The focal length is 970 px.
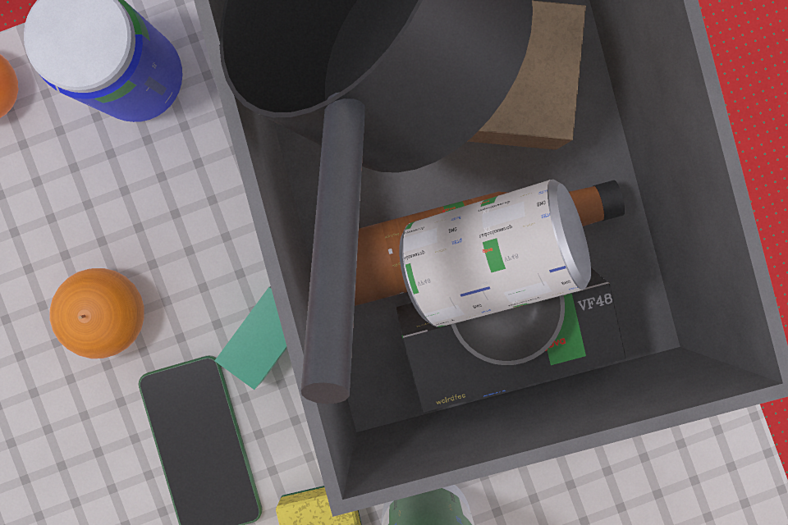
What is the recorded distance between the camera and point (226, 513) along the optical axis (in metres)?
0.81

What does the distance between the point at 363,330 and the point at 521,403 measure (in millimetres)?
149

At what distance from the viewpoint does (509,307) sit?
2.077ft

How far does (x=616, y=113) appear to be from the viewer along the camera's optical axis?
2.667 feet

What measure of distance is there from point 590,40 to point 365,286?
0.928 feet

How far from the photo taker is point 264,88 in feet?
1.99

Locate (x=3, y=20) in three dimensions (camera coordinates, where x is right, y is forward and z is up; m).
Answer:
(-0.643, 1.592, 0.398)

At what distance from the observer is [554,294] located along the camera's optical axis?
2.029 feet

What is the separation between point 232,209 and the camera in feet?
2.68

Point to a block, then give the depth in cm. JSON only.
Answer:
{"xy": [255, 344], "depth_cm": 77.7}

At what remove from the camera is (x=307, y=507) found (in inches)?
30.88

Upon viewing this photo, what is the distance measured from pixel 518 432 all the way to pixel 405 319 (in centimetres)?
14.6

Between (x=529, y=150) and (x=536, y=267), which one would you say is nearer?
(x=536, y=267)

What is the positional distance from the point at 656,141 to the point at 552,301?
0.488 ft

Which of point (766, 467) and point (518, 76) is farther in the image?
point (766, 467)

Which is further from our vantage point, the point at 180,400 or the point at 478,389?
the point at 180,400

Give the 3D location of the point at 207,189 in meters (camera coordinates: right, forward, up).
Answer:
(-0.158, 0.817, 0.061)

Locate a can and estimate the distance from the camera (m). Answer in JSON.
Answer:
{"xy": [495, 254], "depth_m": 0.606}

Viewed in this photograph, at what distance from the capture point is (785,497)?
821mm
